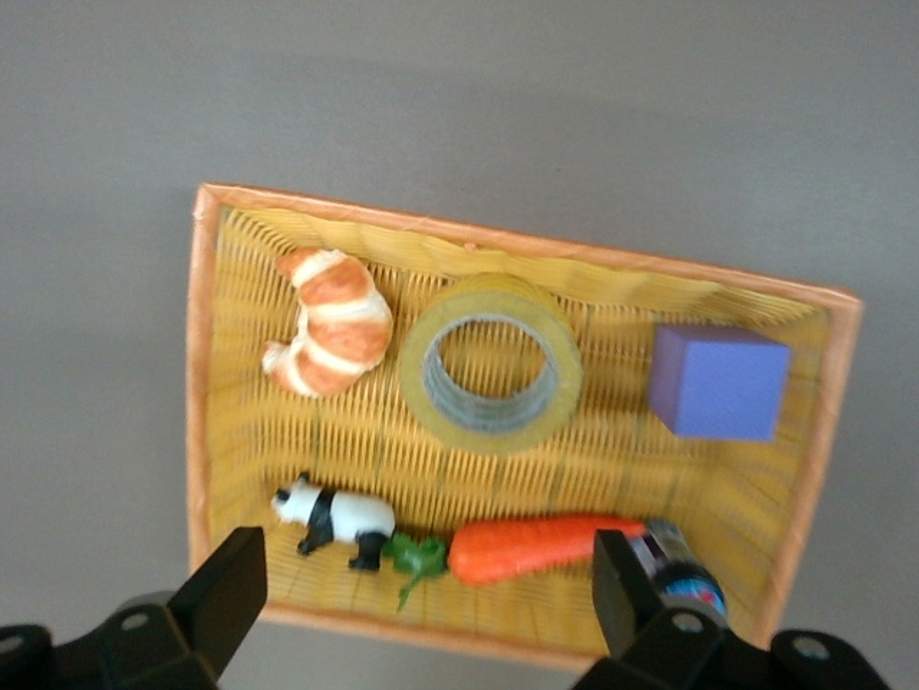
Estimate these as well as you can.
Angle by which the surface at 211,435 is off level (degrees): 68
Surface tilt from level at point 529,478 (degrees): 4
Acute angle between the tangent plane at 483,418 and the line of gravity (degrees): 12
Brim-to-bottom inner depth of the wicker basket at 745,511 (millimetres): 65
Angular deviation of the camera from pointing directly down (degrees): 12
